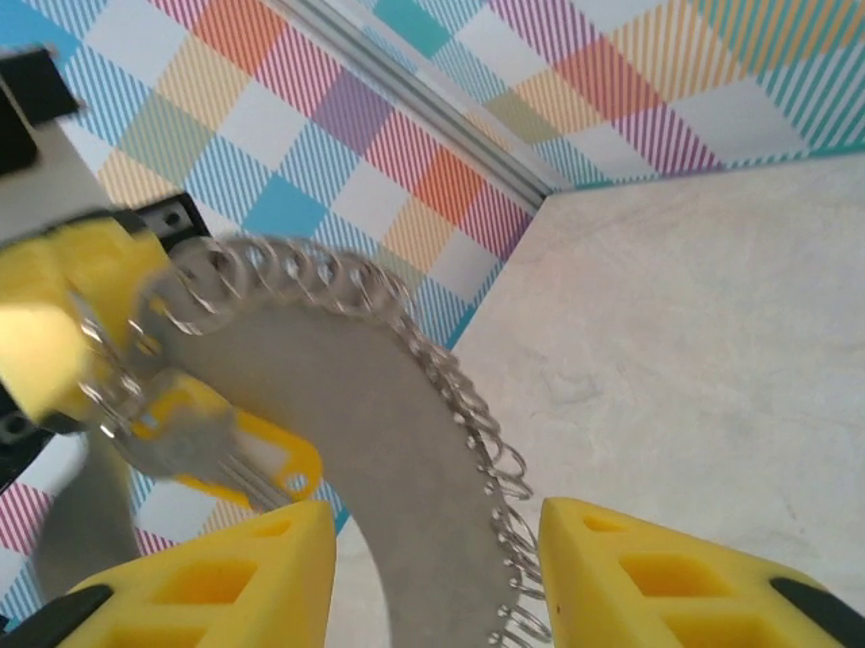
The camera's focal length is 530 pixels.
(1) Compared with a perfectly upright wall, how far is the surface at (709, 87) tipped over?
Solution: 1 deg
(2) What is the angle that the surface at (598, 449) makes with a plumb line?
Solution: 90 deg
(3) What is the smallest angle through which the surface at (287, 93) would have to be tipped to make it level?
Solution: 89 deg
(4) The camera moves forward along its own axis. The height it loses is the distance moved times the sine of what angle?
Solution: 21 deg
